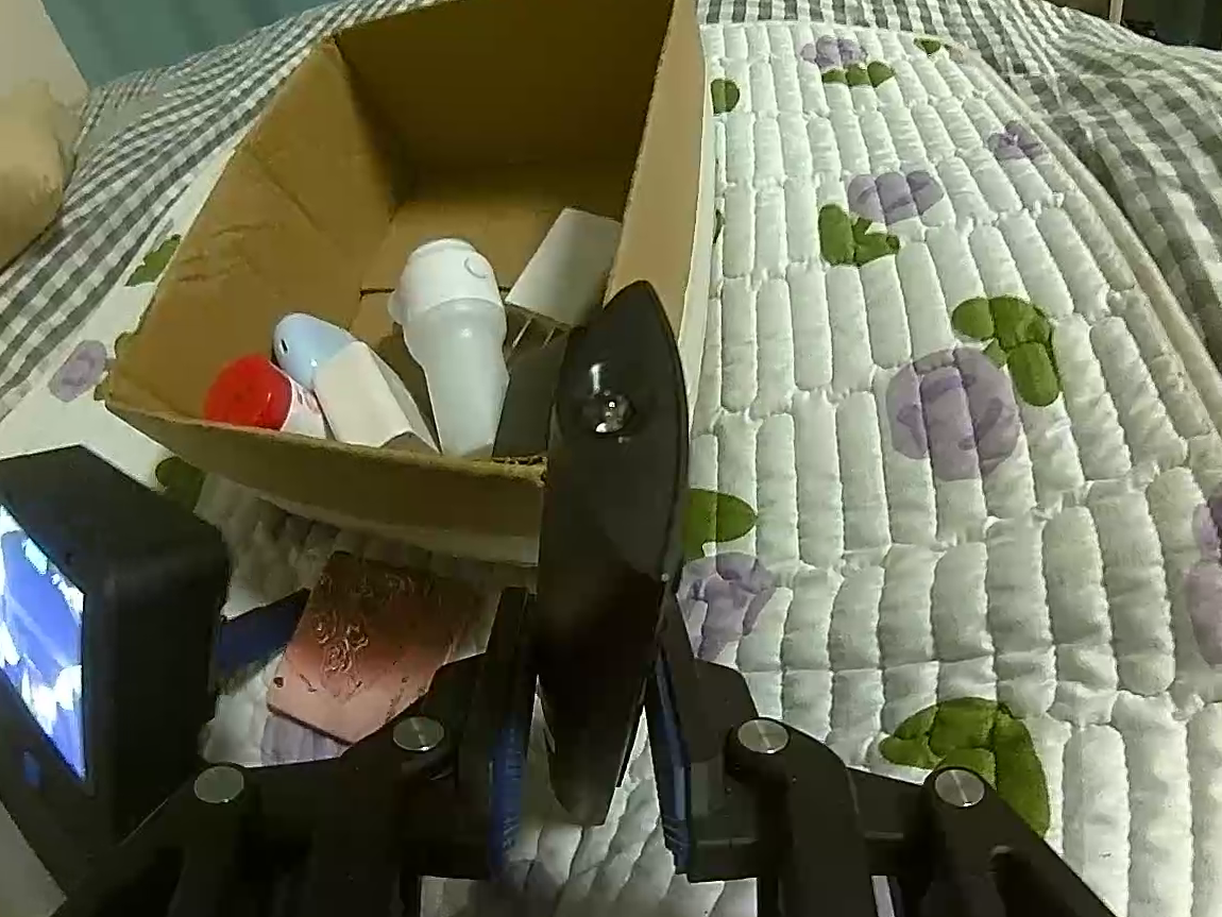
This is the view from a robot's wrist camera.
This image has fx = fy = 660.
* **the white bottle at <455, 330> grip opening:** 37 mm.
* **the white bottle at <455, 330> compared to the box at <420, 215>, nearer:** The white bottle.
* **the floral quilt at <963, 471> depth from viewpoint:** 165 mm.
